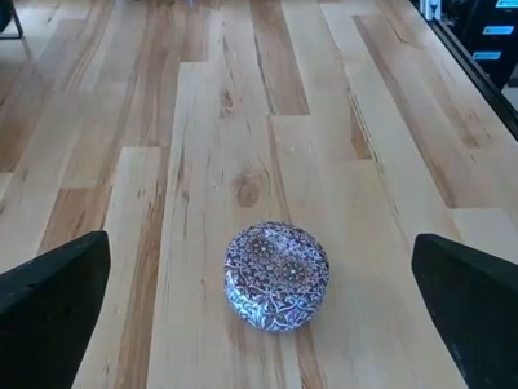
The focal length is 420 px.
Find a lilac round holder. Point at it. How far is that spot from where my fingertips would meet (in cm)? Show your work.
Where the fingertips would meet: pixel (263, 261), depth ≈ 11.0 cm
Lilac round holder: pixel (277, 273), depth ≈ 24.2 cm
Ahead = object depth - fingertip depth = 24.2 - 11.0 = 13.2 cm
Right of the fingertips ≈ 2.0 cm
Down from the fingertips ≈ 3.0 cm
Total distance = √(ahead² + right² + down²) = √(13.2² + 2.0² + 3.0²) = 13.7 cm
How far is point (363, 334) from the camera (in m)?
0.258
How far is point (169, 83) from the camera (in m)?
0.453
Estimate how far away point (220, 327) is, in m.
0.261
